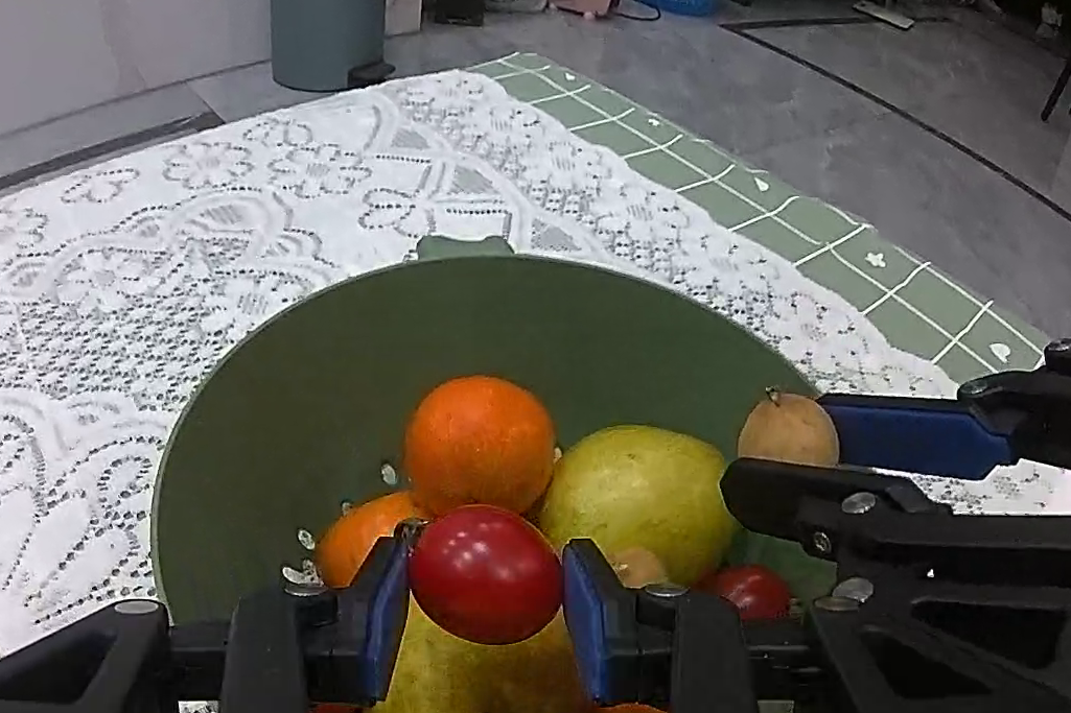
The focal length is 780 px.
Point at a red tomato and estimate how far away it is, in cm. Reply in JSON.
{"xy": [484, 587], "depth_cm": 14.1}
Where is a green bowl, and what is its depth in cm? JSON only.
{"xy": [322, 385], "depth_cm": 25.0}
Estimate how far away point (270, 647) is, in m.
0.087
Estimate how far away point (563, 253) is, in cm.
41.5
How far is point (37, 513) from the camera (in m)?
0.264
